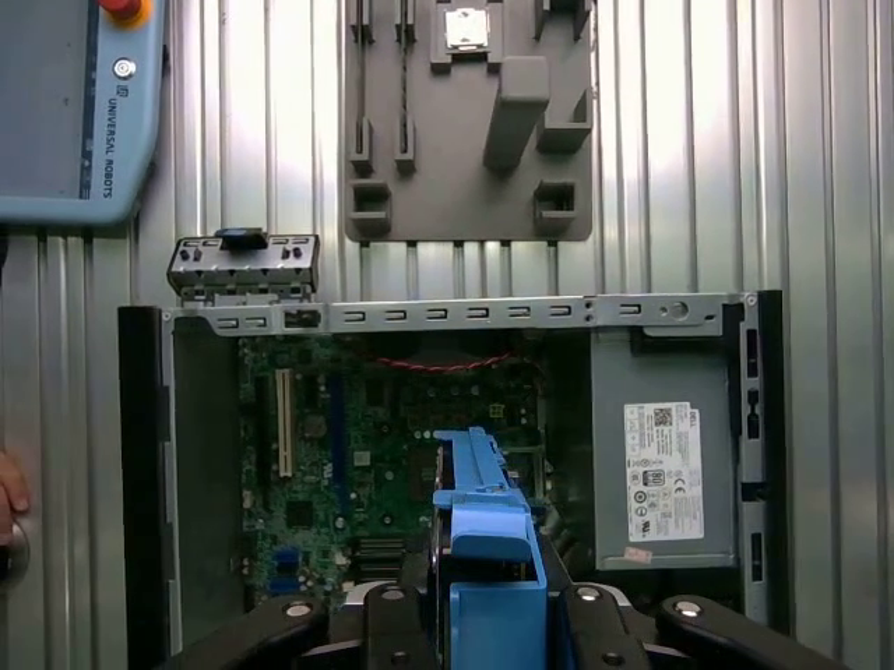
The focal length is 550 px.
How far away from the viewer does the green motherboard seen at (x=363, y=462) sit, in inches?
Approximately 17.7 in.

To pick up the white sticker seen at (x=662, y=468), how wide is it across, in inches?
Approximately 1.7 in.

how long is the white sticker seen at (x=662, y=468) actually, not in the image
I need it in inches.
My estimate is 3.0 in.

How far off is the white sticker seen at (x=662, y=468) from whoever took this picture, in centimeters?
About 31.0 cm from the camera.

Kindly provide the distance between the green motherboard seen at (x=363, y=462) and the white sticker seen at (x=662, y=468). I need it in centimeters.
Around 23.6 cm, point to point.

